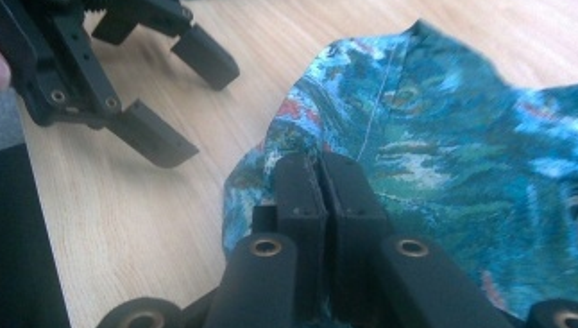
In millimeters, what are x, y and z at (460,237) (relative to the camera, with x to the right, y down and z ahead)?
(76, 32, 174)

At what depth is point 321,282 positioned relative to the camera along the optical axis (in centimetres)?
8.1

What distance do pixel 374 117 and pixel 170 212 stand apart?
11.7cm

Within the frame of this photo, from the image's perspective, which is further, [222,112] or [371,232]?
[222,112]

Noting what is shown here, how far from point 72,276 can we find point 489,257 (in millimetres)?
186

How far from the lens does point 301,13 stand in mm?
319

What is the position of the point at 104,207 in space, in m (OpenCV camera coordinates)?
(-0.094, 0.022, 0.197)

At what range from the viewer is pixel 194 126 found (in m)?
0.235

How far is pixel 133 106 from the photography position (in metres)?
0.178

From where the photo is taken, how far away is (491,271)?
0.169m

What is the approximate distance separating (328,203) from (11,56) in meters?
0.155

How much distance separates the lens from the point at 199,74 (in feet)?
0.807

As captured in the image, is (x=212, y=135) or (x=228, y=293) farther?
(x=212, y=135)

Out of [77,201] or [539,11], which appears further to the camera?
[539,11]

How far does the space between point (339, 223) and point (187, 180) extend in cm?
14.8

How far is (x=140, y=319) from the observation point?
0.188 ft

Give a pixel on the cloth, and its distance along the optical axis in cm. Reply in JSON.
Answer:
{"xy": [527, 155], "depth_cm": 18.8}

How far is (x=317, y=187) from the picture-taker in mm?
91
